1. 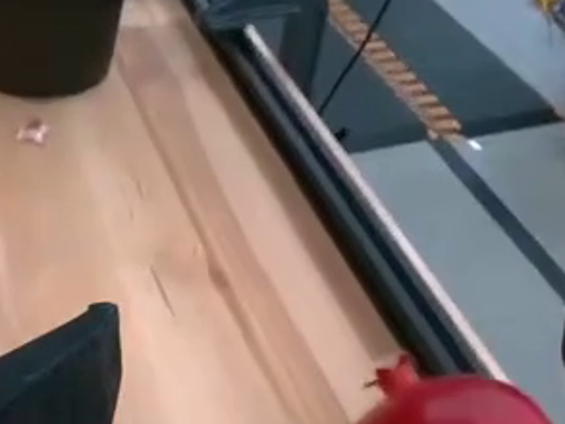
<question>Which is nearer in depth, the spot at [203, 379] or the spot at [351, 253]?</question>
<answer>the spot at [203, 379]</answer>
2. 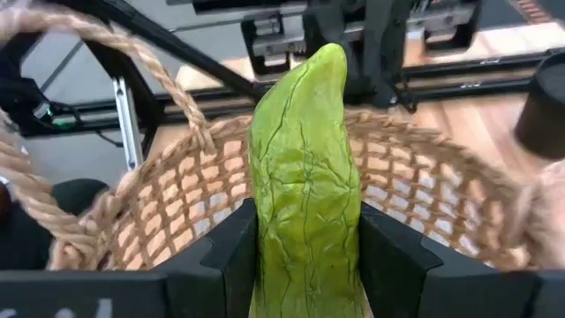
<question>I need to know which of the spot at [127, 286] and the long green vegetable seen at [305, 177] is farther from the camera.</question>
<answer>the long green vegetable seen at [305, 177]</answer>
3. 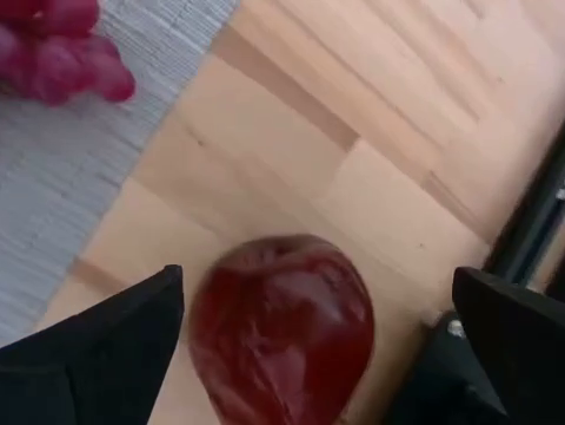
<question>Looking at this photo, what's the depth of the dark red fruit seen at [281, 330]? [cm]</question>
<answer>about 15.6 cm</answer>
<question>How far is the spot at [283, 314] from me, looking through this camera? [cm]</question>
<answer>about 15.8 cm</answer>
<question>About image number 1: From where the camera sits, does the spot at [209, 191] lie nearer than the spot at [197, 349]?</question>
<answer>no</answer>
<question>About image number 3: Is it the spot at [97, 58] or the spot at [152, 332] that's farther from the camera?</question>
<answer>the spot at [97, 58]</answer>
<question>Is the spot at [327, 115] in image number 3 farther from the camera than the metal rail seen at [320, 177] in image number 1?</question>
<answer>no</answer>
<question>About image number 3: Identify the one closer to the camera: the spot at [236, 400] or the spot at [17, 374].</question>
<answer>the spot at [17, 374]</answer>
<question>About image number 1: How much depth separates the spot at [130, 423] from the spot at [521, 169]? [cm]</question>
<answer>about 163.2 cm</answer>
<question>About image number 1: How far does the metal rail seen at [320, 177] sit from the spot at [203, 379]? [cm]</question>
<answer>about 13.0 cm</answer>
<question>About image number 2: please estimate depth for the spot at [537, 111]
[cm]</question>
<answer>about 34.9 cm</answer>
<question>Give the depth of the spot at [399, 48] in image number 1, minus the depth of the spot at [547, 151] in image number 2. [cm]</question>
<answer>188.7 cm</answer>
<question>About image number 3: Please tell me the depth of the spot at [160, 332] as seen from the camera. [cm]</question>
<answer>about 8.8 cm</answer>
